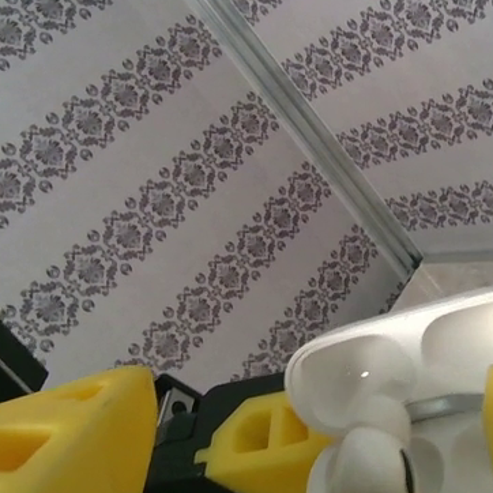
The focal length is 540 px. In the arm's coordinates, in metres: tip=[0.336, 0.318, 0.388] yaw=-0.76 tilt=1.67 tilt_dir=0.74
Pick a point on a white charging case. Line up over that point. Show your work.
White charging case: pixel (431, 350)
Going straight down, the gripper lands at: (396, 474)
Gap right in the image ≈ 0.017 m
Gap up in the image ≈ 0.013 m
Image right, in the arm's axes = (cos(yaw), sin(yaw)) = (cos(-0.76), sin(-0.76)) = (0.725, -0.689)
Image up, in the arm's axes = (-sin(yaw), cos(yaw)) = (0.689, 0.725)
Move = gap right × image right + gap up × image up = 0.017 × (0.725, -0.689) + 0.013 × (0.689, 0.725) = (0.021, -0.002) m
Target = tip + move = (0.336, 0.318) + (0.021, -0.002) = (0.357, 0.316) m
Distance to move = √(0.021² + (-0.002)²) = 0.021 m
Already lined up (within 0.02 m)? 0.021 ≥ 0.02, so no
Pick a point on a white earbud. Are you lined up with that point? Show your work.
White earbud: pixel (369, 469)
Going straight down, the gripper lands at: (396, 474)
Gap right in the image ≈ -0.004 m
Gap up in the image ≈ 0.003 m
Image right, in the arm's axes = (cos(yaw), sin(yaw)) = (cos(-0.76), sin(-0.76)) = (0.725, -0.689)
Image up, in the arm's axes = (-sin(yaw), cos(yaw)) = (0.689, 0.725)
Move = gap right × image right + gap up × image up = -0.004 × (0.725, -0.689) + 0.003 × (0.689, 0.725) = (-0.001, 0.005) m
Target = tip + move = (0.336, 0.318) + (-0.001, 0.005) = (0.335, 0.323) m
Distance to move = √((-0.001)² + 0.005²) = 0.005 m
Lined up (within 0.02 m)? 0.005 < 0.02, so yes
